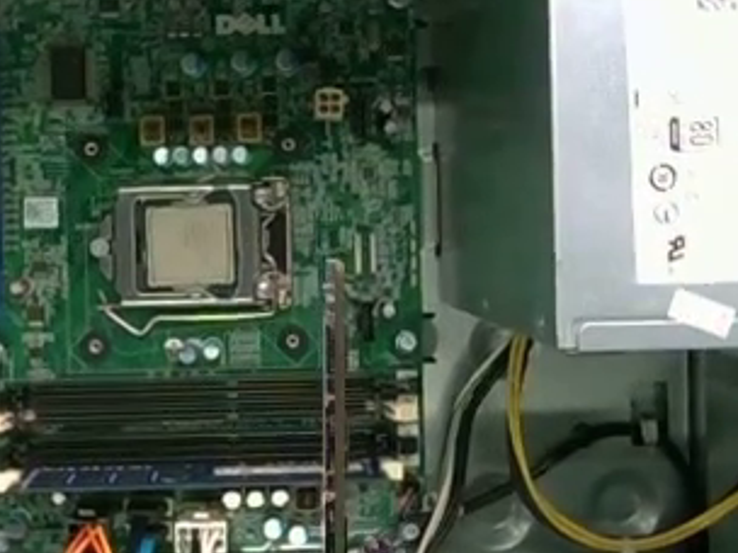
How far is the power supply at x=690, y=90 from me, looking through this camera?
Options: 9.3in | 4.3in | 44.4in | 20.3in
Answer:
9.3in
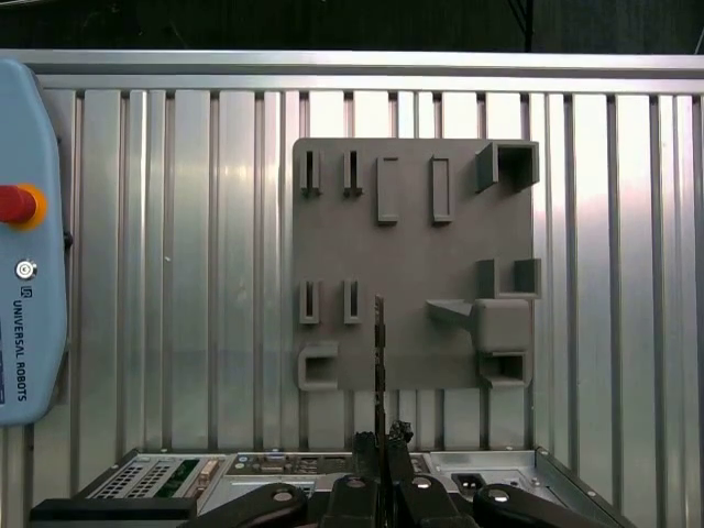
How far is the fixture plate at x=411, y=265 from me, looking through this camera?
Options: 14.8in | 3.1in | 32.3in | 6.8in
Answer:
14.8in
